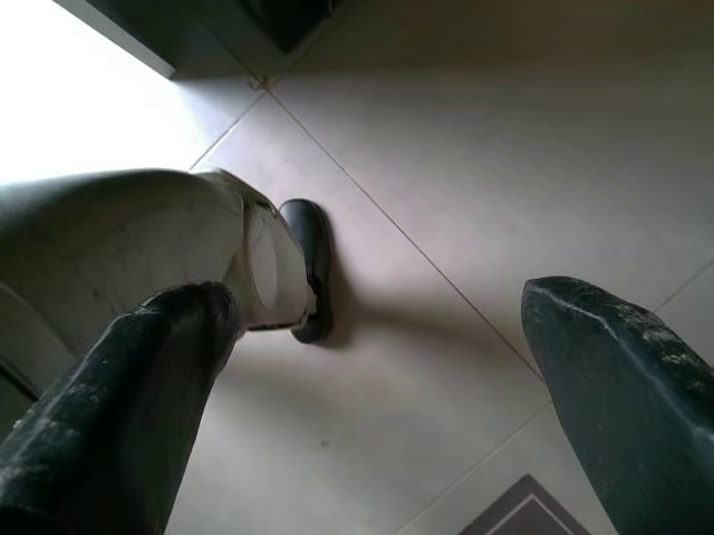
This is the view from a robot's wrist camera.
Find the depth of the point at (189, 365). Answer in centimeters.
7.9 cm

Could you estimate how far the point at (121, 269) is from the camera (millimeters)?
136 mm

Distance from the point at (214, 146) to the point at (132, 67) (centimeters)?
15.2 cm

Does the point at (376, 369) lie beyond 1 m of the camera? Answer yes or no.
No

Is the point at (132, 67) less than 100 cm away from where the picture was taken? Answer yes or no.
Yes

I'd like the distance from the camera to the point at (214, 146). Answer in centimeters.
63.1 cm

